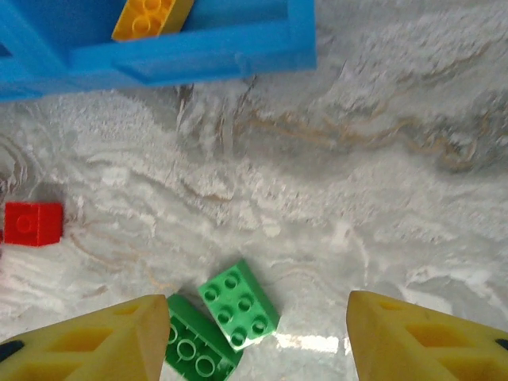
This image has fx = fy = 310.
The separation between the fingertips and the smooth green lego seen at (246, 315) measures 11.0 cm.
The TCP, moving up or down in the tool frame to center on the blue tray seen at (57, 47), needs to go 7.1 cm up.
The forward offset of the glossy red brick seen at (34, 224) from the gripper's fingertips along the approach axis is 12.6 cm.
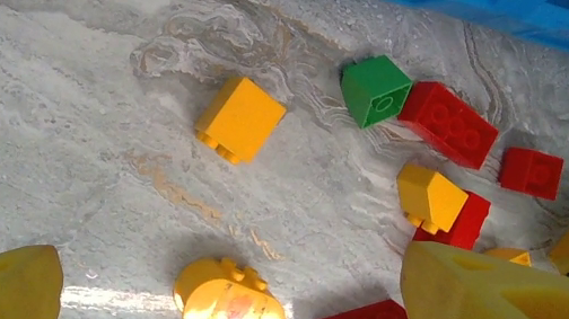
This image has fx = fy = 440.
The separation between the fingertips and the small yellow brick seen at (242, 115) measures 15.5 cm.
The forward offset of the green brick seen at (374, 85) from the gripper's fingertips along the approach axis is 18.4 cm.
